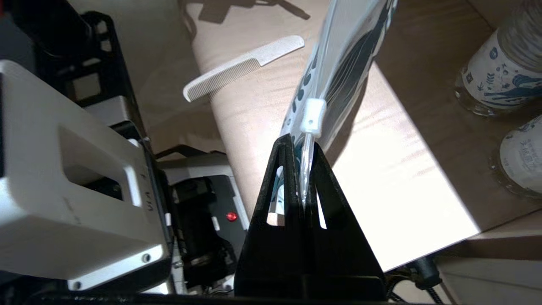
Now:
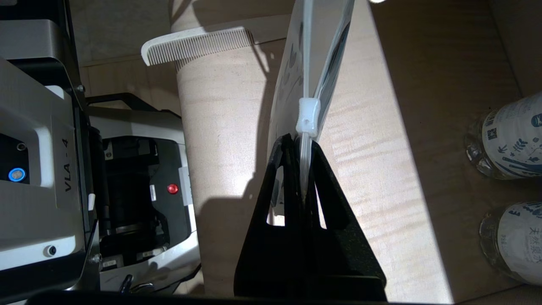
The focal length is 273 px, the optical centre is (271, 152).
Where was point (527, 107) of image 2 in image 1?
[485, 47]
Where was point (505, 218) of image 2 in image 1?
[504, 144]
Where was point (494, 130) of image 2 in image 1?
[470, 74]
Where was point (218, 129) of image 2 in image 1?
[246, 132]
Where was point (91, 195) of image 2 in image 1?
[167, 214]
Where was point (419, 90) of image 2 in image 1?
[402, 63]
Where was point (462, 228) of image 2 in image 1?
[472, 165]
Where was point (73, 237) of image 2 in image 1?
[159, 246]
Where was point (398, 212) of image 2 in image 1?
[406, 163]
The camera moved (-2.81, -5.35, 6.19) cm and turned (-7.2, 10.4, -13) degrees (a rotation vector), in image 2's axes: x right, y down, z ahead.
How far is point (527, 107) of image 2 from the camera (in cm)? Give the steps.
Match in image 1: (485, 47)
Lens distortion: small
Without the rotation = (485, 47) rotated by (7.2, -10.4, 13) degrees = (441, 64)
Parallax in x = 441 - 527 = -86 px
Pixels from centre = 441 - 271 = 170 px
Depth = (focal length × move right - pixels from centre × move ahead) / parallax = (273 × (-2.81) - 170 × 6.19) / (-86) = (-767.13 - 1052.3) / (-86) = -1819.43 / (-86) = 21.2 cm
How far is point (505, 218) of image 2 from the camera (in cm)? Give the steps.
Match in image 1: (504, 144)
Lens distortion: small
Without the rotation = (504, 144) rotated by (7.2, -10.4, 13) degrees = (430, 154)
Parallax in x = 430 - 505 = -75 px
Pixels from centre = 430 - 271 = 159 px
Depth = (focal length × move right - pixels from centre × move ahead) / parallax = (273 × (-2.81) - 159 × 6.19) / (-75) = (-767.13 - 984.21) / (-75) = -1751.34 / (-75) = 23.4 cm
